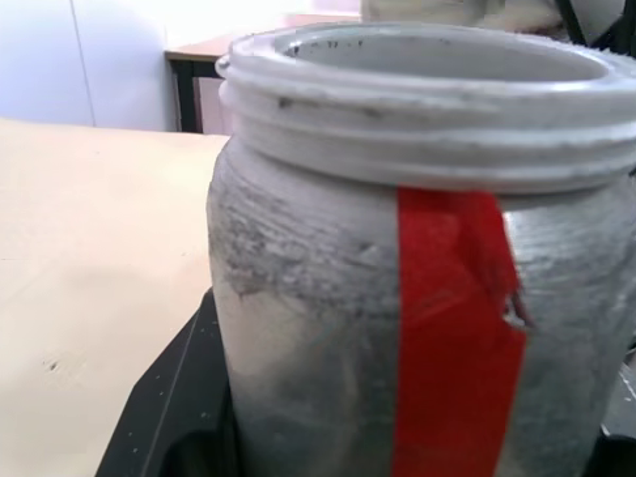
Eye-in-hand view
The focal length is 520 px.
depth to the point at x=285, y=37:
7 cm.
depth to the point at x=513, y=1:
20 cm.
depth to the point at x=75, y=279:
41 cm.
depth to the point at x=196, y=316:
7 cm.
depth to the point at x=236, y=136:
6 cm.
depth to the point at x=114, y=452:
6 cm.
